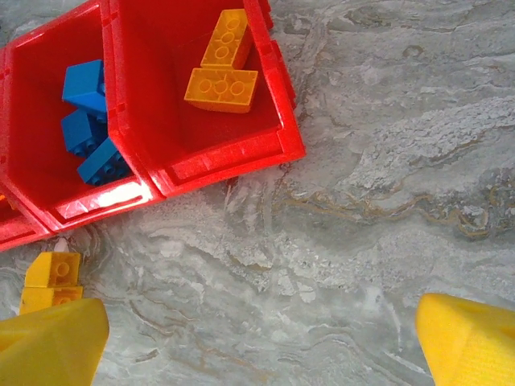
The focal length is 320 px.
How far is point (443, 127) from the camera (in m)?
0.229
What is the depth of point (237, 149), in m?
0.232
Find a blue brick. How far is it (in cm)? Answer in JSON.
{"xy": [84, 133], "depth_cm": 29.9}
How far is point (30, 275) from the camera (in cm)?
28.7
